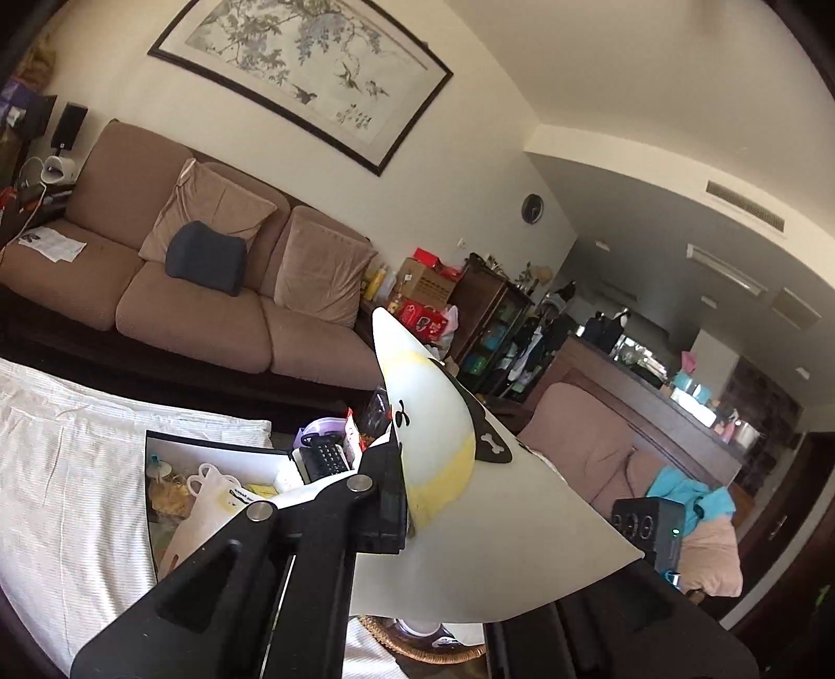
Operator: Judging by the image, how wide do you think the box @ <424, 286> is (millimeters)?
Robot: About 263 mm.
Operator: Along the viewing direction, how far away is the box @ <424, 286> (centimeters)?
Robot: About 229.3 cm.
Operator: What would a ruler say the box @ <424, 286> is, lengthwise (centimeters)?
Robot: About 43.5 cm.
